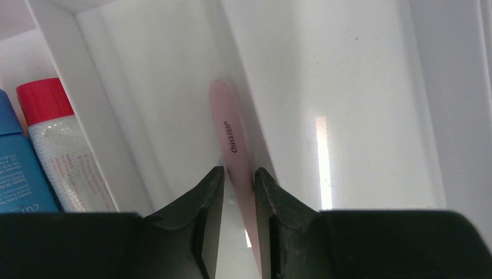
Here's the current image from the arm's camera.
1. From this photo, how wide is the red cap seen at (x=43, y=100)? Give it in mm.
About 21 millimetres.
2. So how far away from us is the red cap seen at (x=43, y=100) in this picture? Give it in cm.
It's about 12.0 centimetres away.
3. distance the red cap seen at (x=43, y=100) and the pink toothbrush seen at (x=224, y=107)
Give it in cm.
Best guess: 8.8 centimetres.
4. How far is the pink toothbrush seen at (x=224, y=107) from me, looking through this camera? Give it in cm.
The camera is 13.6 centimetres from the pink toothbrush seen at (x=224, y=107).
